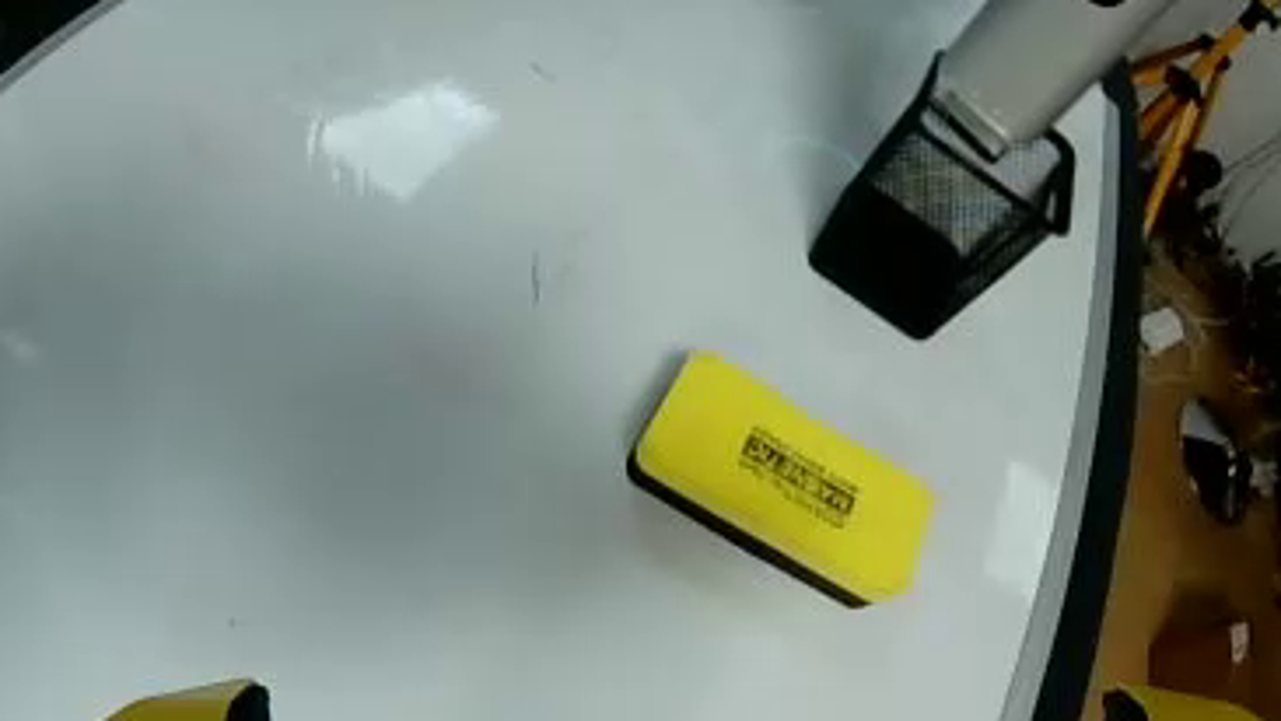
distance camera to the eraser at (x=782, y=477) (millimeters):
267
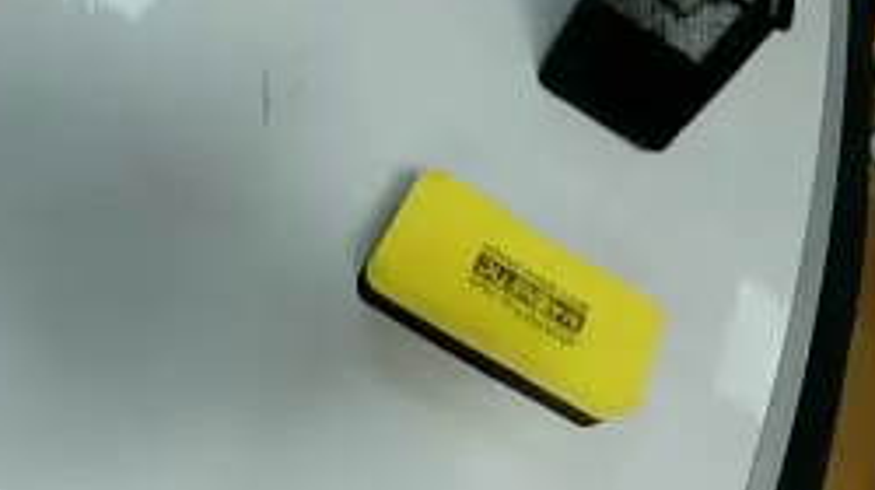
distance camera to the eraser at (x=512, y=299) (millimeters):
266
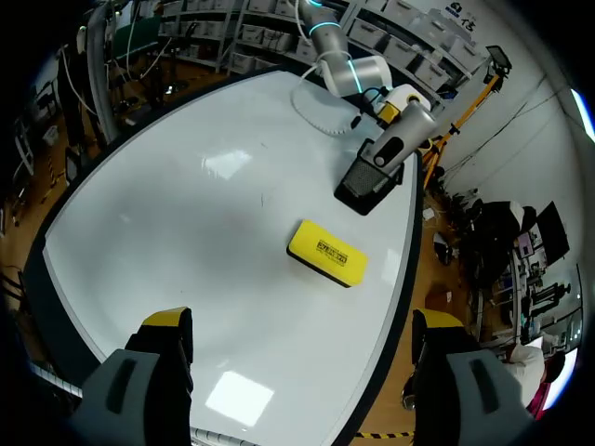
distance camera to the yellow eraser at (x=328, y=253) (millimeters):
267
